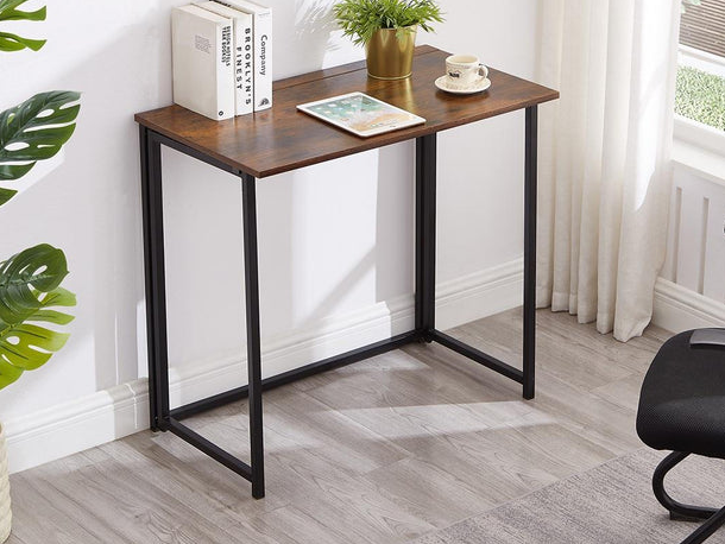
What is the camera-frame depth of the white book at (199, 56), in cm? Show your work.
Opposite edges: (202, 8), (205, 117)
Real span across the line of sight ≈ 25.6 cm
Span in pixels = √((205 − 202)² + (117 − 8)²) = 109 px
Focal length ≈ 1400 px
Depth = focal length × real span ÷ span in pixels = 1400 × 25.6 ÷ 109 = 328.8 cm
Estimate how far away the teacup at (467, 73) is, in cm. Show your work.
Opposite edges: (445, 71), (488, 71)
Real span across the line of sight ≈ 10.7 cm
Span in pixels = 488 − 445 = 43 px
Depth = focal length × real span ÷ span in pixels = 1400 × 10.7 ÷ 43 = 348.4 cm
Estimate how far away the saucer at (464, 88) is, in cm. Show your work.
Opposite edges: (434, 84), (490, 87)
Real span across the line of sight ≈ 14.1 cm
Span in pixels = √((490 − 434)² + (87 − 84)²) = 56 px
Depth = focal length × real span ÷ span in pixels = 1400 × 14.1 ÷ 56 = 352.5 cm
